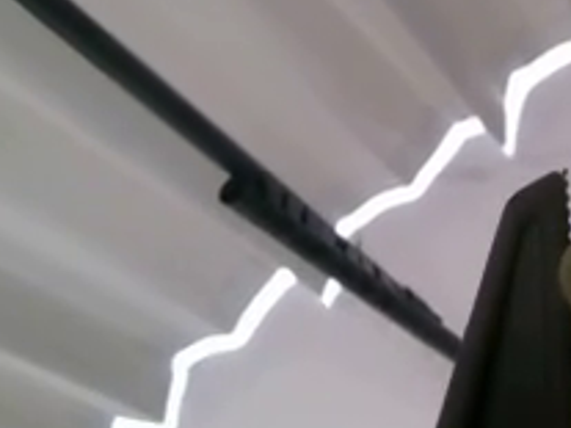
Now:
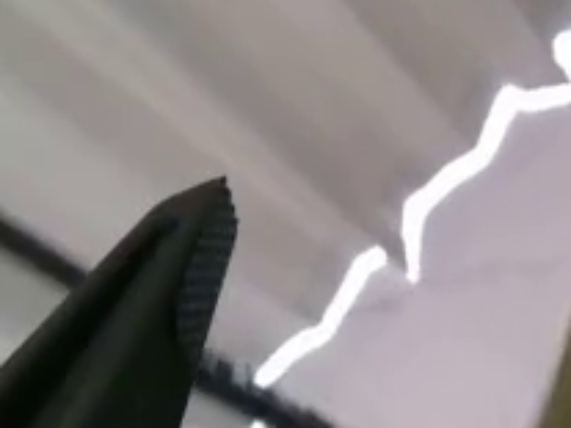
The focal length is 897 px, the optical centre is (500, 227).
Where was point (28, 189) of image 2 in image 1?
[159, 12]
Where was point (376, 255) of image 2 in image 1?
[475, 124]
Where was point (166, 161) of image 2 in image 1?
[290, 3]
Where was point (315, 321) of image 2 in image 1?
[406, 177]
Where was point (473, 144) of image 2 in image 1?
out of view
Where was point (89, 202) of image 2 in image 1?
[213, 33]
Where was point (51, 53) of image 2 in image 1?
out of view
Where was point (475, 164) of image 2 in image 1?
out of view
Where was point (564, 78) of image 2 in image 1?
out of view
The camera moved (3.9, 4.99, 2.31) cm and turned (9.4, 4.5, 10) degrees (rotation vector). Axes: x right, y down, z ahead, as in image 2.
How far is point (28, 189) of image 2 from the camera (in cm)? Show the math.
Match in image 1: (159, 12)
Lens distortion: small
Corrected for the turn = (159, 12) rotated by (-9.4, -4.5, -10) degrees = (64, 227)
Parallax in y = 227 - 189 = 38 px
Pixels from centre = 227 - 227 = 0 px
Depth = (focal length * move down - pixels from centre * move ahead) / parallax = (897 * 4.99 - 0 * 2.31) / 38 = (4476.03 - 0) / 38 = 4476.03 / 38 = 117.8 cm
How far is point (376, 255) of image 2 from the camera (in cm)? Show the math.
Match in image 1: (475, 124)
Lens distortion: small
Corrected for the turn = (475, 124) rotated by (-9.4, -4.5, -10) degrees = (400, 283)
Parallax in y = 283 - 255 = 28 px
Pixels from centre = 283 - 227 = 56 px
Depth = (focal length * move down - pixels from centre * move ahead) / parallax = (897 * 4.99 - 56 * 2.31) / 28 = (4476.03 - 129.36) / 28 = 4346.67 / 28 = 155.2 cm
